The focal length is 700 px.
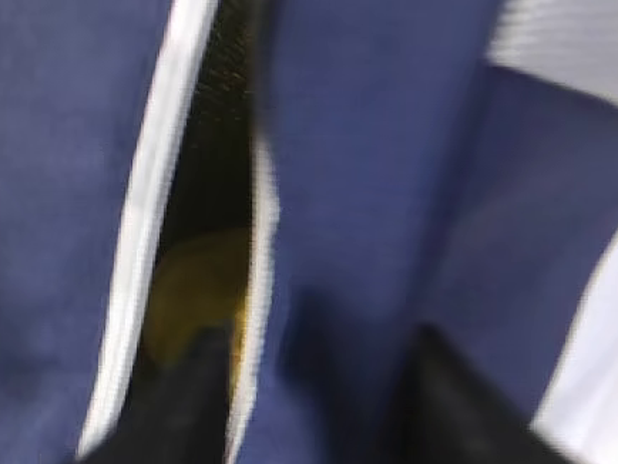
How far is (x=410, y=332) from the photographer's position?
0.118 meters

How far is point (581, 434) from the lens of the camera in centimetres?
30.1

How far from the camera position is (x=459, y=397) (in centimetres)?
9.1

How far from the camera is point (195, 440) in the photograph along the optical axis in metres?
0.085

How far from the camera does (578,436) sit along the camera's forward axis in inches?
11.84
